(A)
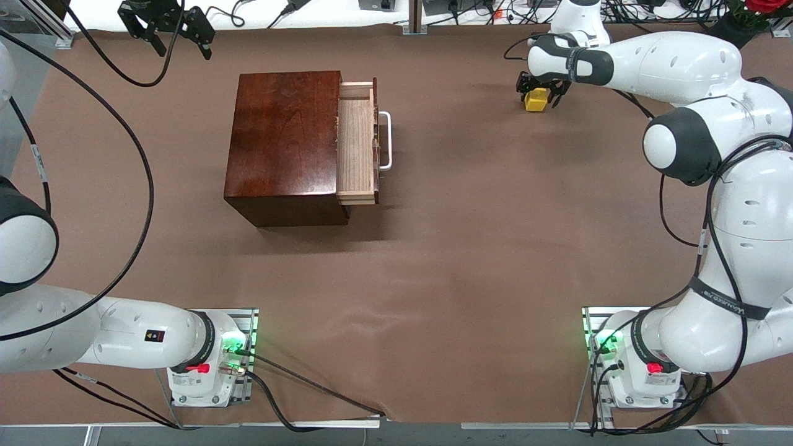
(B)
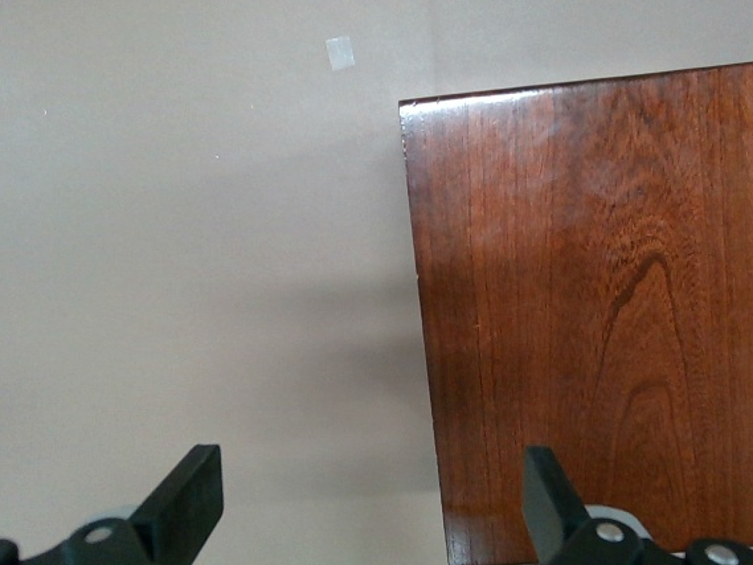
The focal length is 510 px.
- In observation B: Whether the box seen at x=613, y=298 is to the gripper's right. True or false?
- true
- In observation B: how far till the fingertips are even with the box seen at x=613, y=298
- 18.0 cm
